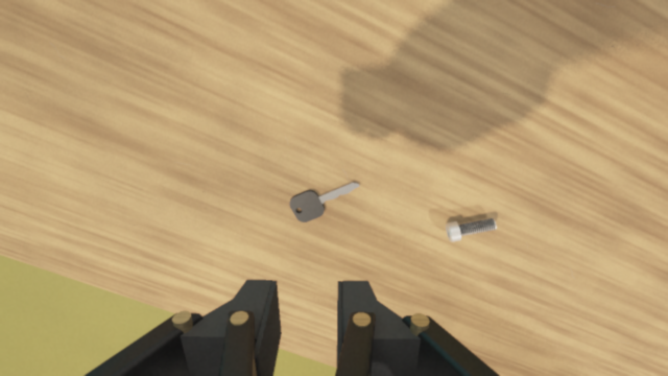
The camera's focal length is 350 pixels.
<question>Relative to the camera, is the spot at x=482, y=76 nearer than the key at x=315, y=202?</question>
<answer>Yes.</answer>
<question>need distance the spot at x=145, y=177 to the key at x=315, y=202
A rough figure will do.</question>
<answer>0.11 metres.</answer>
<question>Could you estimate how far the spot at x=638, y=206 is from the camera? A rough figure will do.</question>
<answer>0.22 metres.</answer>
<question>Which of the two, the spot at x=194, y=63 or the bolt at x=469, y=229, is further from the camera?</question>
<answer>The bolt at x=469, y=229.</answer>
